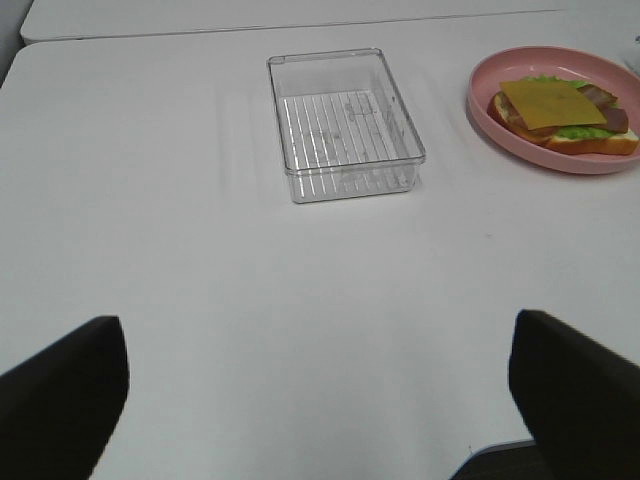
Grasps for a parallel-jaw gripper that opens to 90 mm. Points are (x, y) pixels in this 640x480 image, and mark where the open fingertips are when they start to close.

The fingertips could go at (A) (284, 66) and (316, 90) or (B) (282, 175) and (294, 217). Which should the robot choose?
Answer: A

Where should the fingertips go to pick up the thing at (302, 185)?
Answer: [[265, 147], [297, 144]]

